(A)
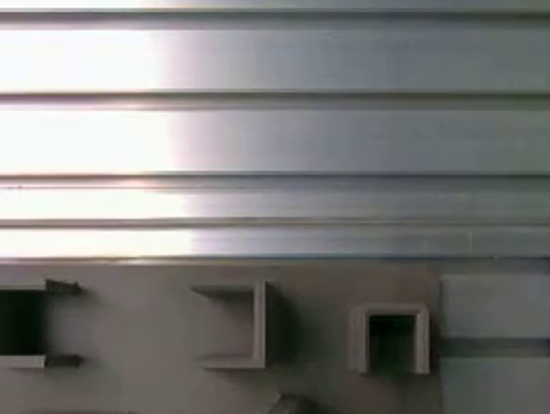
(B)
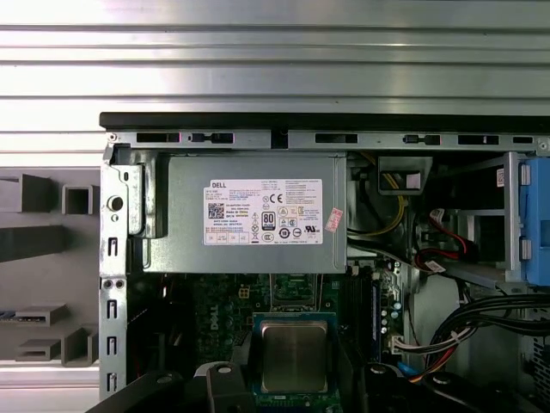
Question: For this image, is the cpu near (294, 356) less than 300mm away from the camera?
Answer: yes

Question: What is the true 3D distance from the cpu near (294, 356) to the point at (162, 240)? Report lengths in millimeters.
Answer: 118mm

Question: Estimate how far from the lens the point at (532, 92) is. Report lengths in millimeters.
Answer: 387mm

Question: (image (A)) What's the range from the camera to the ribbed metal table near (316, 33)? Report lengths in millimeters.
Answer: 400mm

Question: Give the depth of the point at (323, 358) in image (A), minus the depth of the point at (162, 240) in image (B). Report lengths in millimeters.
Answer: 148mm

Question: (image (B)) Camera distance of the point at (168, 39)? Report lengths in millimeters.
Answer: 381mm

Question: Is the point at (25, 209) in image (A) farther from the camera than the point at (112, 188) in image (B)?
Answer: yes

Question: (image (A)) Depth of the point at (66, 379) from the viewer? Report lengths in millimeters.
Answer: 378mm

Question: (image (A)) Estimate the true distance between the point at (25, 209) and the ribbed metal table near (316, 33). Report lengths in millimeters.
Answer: 164mm

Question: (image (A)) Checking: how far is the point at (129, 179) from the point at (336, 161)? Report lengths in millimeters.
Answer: 100mm

